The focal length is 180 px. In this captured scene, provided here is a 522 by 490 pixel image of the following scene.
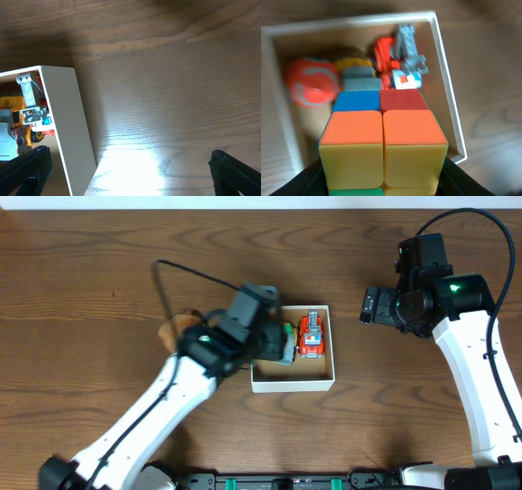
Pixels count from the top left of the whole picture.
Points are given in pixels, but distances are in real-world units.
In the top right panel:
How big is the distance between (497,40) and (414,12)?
214 millimetres

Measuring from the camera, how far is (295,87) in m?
0.17

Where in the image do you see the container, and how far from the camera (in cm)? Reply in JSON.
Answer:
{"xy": [448, 103], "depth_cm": 22.6}

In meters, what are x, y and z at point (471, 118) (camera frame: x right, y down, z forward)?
(0.164, 0.041, 0.371)

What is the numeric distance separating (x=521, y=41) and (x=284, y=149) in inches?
21.37

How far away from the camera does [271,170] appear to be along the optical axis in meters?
0.23

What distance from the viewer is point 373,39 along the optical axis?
24.3 centimetres

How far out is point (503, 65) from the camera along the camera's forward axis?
0.41 m

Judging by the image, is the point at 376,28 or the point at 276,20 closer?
the point at 376,28

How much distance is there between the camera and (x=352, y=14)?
27.9 cm

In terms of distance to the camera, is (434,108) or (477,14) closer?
(434,108)

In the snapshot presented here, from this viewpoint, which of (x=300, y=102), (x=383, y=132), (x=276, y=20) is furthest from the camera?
(x=276, y=20)

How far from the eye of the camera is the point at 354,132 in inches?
2.78

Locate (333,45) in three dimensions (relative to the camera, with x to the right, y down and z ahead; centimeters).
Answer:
(-7.8, -7.0, 23.2)

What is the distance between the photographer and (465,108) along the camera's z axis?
1.199 feet

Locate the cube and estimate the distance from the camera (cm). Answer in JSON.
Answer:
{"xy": [383, 147], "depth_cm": 7.1}

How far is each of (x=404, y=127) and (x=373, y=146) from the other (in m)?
0.02

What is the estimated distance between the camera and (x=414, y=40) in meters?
0.22

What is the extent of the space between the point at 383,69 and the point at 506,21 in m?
0.35
